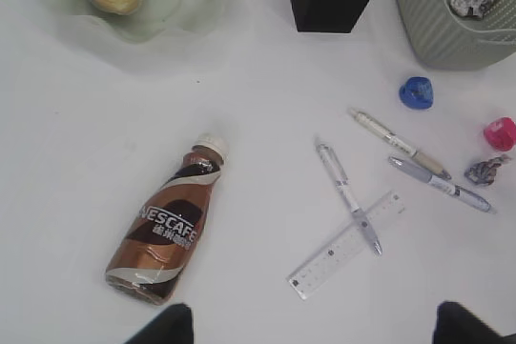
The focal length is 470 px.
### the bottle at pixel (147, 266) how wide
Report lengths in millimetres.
About 53 millimetres.

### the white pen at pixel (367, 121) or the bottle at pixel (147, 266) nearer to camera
The bottle.

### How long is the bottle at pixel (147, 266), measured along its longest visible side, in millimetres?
About 162 millimetres.

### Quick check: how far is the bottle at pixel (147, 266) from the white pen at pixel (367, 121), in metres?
About 0.302 metres.

